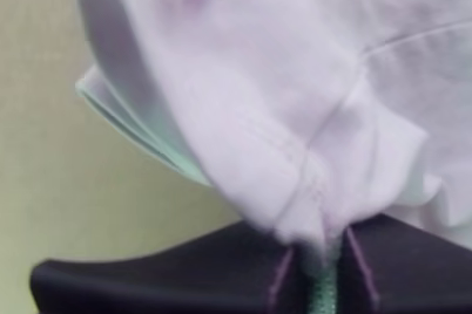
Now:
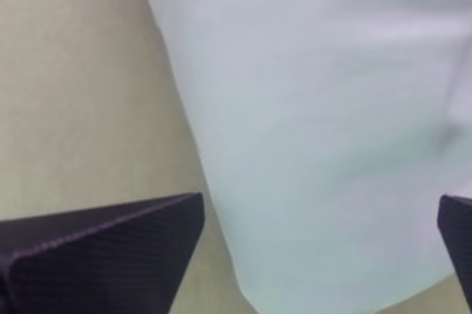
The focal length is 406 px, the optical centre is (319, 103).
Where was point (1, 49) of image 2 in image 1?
out of view
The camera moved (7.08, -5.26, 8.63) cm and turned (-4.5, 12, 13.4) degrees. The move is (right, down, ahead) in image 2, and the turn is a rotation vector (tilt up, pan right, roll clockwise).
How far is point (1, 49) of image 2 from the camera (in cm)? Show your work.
Same point in image 1: out of view, so can't triangulate
Depth ≈ 10.4 cm
